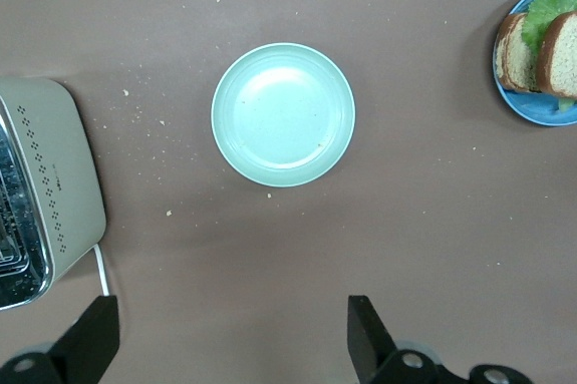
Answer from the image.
- How far should the hand move laterally to line up with the toaster at pixel column 20, row 208? Tell me briefly.
- Probably 23.2 centimeters left.
